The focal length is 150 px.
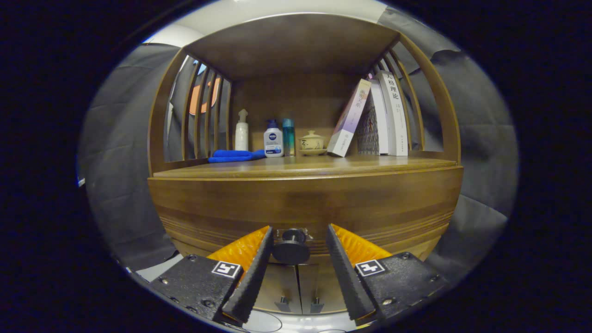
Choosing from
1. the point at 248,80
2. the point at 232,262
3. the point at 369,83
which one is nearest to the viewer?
the point at 232,262

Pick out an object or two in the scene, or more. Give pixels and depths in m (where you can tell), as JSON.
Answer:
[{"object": "countertop", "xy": [305, 167]}, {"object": "drawer", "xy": [305, 204], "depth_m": 0.149}]

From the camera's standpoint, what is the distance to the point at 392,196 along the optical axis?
14.2cm

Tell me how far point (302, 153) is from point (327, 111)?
0.203 meters

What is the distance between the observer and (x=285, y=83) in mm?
468

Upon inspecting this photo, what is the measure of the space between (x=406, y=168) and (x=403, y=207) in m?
0.055

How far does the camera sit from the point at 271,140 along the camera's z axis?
456 millimetres

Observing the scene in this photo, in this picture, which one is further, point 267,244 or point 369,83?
point 369,83

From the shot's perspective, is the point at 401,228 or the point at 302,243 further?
the point at 401,228

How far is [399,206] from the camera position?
142 mm

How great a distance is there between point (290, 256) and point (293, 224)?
0.046 meters

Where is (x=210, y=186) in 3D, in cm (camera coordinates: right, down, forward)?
(-10.9, 2.4, 15.6)

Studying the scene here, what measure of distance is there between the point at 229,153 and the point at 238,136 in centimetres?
10.9

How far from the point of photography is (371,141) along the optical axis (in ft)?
1.201

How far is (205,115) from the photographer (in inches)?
13.43

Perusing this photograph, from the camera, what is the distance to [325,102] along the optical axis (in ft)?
1.551

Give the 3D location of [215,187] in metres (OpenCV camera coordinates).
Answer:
(-0.101, 0.026, 0.155)

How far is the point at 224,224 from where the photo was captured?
6.29 inches
